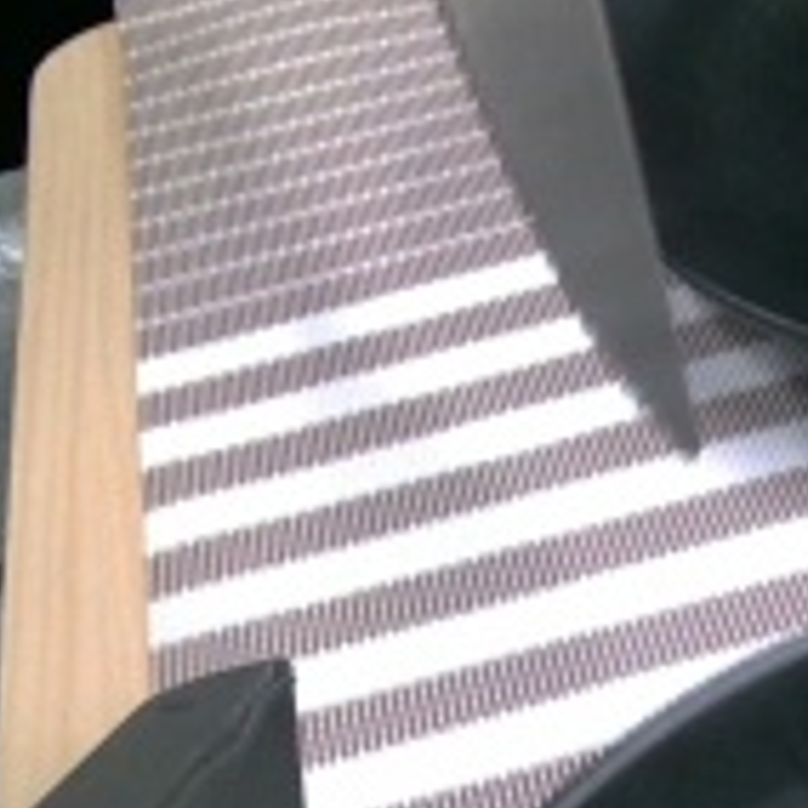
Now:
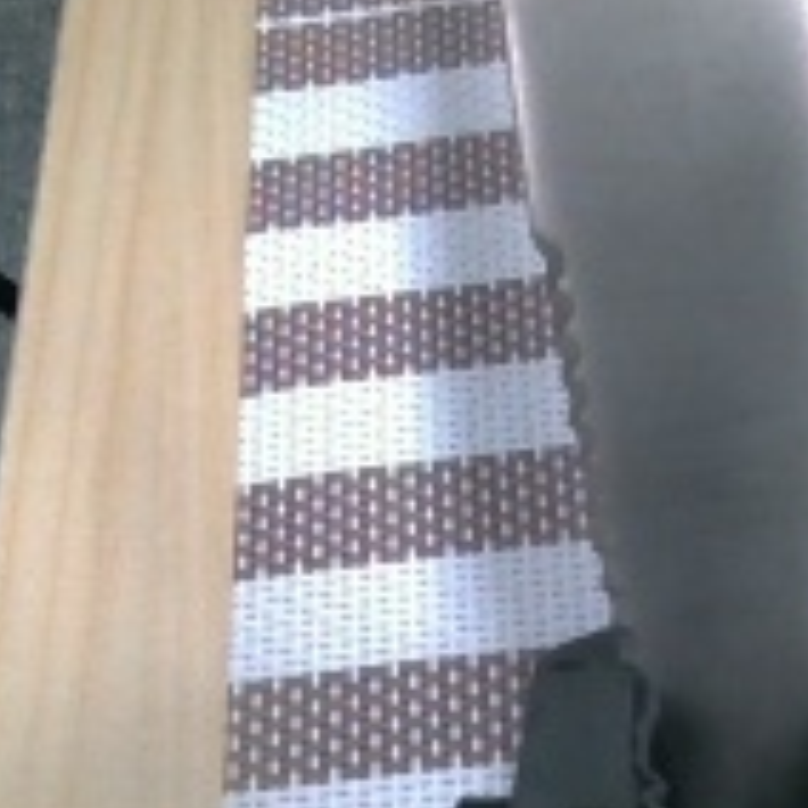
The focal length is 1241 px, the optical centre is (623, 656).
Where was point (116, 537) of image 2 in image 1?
[78, 593]
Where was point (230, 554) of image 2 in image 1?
[144, 590]
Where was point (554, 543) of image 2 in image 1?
[323, 553]
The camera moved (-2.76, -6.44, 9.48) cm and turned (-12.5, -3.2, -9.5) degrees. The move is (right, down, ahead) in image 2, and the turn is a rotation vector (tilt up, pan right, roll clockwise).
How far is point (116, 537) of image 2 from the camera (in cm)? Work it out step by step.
Same point in image 1: (78, 593)
Lens distortion: small
Corrected for the turn = (78, 593) rotated by (12.5, 3.2, 9.5) degrees = (178, 233)
Disparity in y = 233 - 537 = -304 px
Pixels from centre = 233 - 656 = -423 px
Depth = (focal length * move down - pixels from centre * move ahead) / disparity = (1241 * (-6.44) - (-423) * 9.48) / (-304) = (-7992.04 - (-4010.04)) / (-304) = -3982 / (-304) = 13.1 cm
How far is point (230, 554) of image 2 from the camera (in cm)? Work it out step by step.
Same point in image 1: (144, 590)
Lens distortion: small
Corrected for the turn = (144, 590) rotated by (12.5, 3.2, 9.5) degrees = (244, 240)
Disparity in y = 240 - 554 = -314 px
Pixels from centre = 240 - 656 = -416 px
Depth = (focal length * move down - pixels from centre * move ahead) / disparity = (1241 * (-6.44) - (-416) * 9.48) / (-314) = (-7992.04 - (-3943.68)) / (-314) = -4048.36 / (-314) = 12.9 cm
